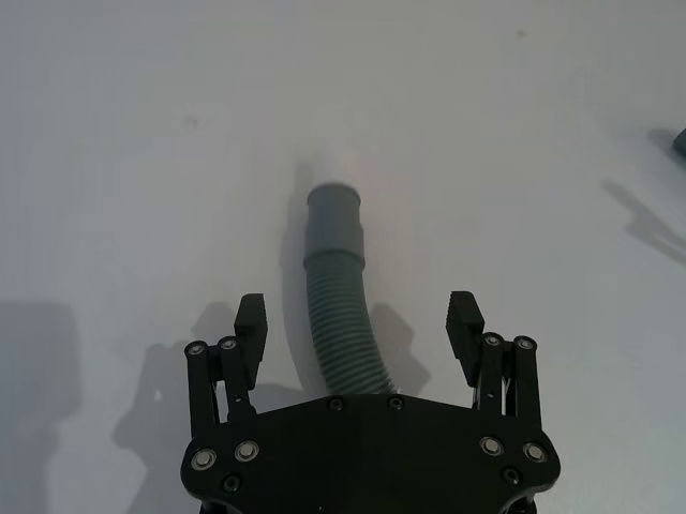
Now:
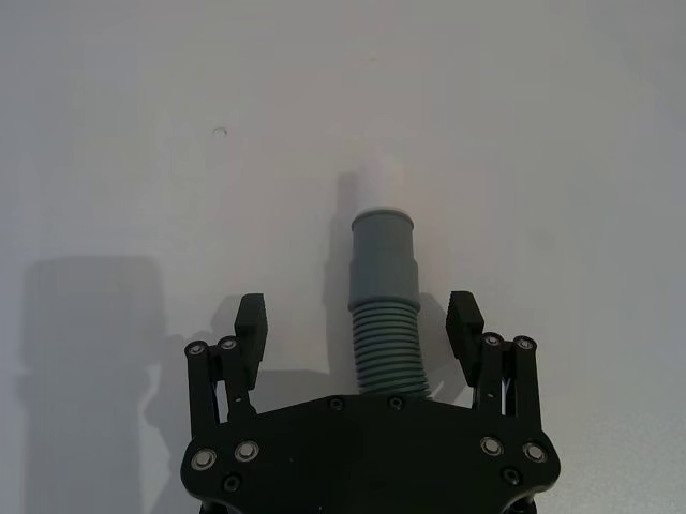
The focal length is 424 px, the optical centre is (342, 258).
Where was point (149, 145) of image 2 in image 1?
[124, 128]
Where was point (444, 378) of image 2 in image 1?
[384, 333]
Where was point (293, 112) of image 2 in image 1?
[259, 111]
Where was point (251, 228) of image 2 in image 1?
[217, 204]
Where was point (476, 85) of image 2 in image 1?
[416, 101]
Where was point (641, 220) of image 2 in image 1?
[544, 213]
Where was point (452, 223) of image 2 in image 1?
[394, 208]
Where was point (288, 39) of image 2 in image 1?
[257, 52]
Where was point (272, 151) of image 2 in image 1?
[239, 141]
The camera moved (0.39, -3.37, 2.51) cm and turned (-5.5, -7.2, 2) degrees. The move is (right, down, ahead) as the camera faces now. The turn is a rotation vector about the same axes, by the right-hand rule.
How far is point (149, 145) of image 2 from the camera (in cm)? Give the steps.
Same point in image 1: (124, 128)
Lens distortion: small
With the camera's turn undone = (124, 128) rotated by (5.5, 7.2, -2) degrees = (177, 97)
Shift in y = 97 - 145 = -48 px
Pixels from centre = 97 - 258 = -161 px
Depth = (focal length * move down - pixels from centre * move ahead) / shift = (424 * (-3.37) - (-161) * 2.51) / (-48) = (-1428.88 - (-404.11)) / (-48) = -1024.77 / (-48) = 21.3 cm
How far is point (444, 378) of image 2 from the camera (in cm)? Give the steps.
Same point in image 1: (384, 333)
Lens distortion: small
With the camera's turn undone = (384, 333) rotated by (5.5, 7.2, -2) degrees = (440, 290)
Shift in y = 290 - 378 = -88 px
Pixels from centre = 290 - 258 = 32 px
Depth = (focal length * move down - pixels from centre * move ahead) / shift = (424 * (-3.37) - 32 * 2.51) / (-88) = (-1428.88 - 80.32) / (-88) = -1509.2 / (-88) = 17.2 cm
